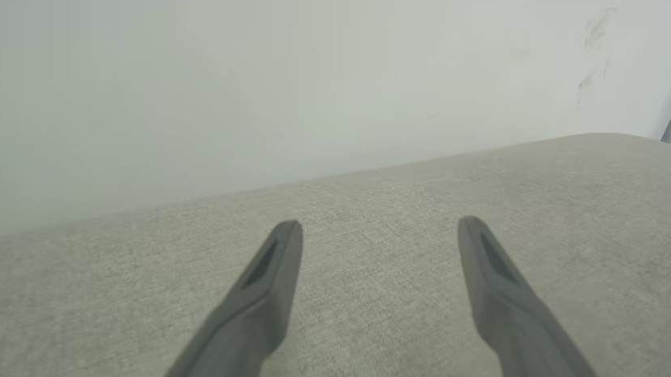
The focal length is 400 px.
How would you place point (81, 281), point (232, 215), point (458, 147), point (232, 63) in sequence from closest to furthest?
point (81, 281) → point (232, 215) → point (232, 63) → point (458, 147)

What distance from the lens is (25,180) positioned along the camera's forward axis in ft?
1.162

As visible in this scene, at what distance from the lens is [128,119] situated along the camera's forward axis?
1.207 feet

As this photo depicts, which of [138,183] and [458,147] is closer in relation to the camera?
[138,183]

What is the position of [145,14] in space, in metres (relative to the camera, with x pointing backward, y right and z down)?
(-0.340, -0.149, -0.138)

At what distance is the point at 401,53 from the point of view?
0.459 metres

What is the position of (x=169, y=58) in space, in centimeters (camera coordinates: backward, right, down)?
(-36.1, -13.8, -11.0)

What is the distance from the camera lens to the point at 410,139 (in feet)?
1.711

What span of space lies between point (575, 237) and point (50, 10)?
39.4 centimetres

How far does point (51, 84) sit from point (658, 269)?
0.436 metres

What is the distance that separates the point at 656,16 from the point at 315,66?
706 millimetres

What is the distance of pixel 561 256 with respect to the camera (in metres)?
0.201

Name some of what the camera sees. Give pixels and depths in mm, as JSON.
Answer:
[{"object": "pale wall", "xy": [288, 46], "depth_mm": 400}]

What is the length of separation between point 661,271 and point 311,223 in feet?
0.649

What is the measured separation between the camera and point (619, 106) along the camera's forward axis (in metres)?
0.739

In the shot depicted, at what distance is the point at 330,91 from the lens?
1.446ft

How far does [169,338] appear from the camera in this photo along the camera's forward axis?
5.99 inches

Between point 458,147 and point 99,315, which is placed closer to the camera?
point 99,315
